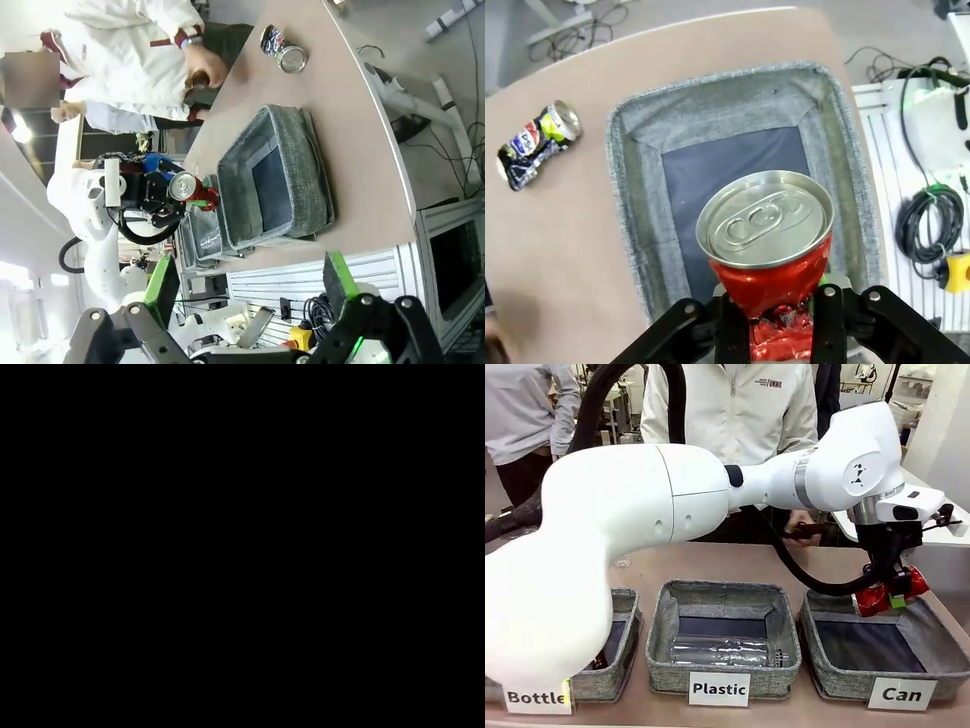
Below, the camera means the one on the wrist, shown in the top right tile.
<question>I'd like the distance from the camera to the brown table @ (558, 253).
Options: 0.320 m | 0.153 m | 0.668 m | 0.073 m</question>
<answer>0.320 m</answer>
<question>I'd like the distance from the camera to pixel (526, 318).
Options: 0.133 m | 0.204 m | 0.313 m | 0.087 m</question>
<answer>0.313 m</answer>
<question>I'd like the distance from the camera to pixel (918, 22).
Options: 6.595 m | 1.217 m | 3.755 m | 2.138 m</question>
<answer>1.217 m</answer>
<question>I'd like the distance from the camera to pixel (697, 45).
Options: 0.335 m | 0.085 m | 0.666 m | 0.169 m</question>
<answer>0.335 m</answer>
